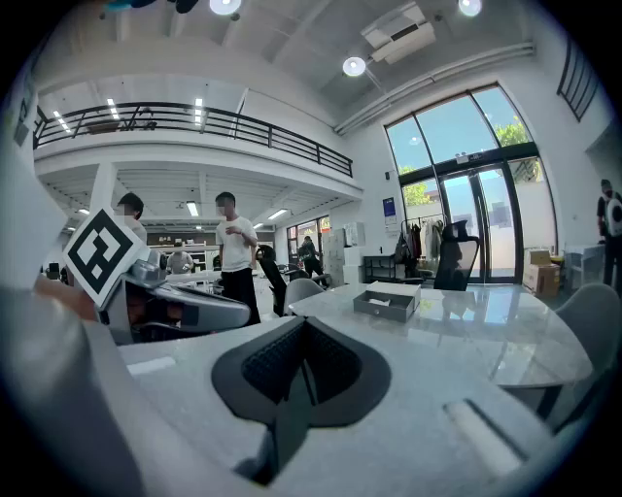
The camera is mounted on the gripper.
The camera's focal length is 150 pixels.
- pixel of the box: (390, 300)
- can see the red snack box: no
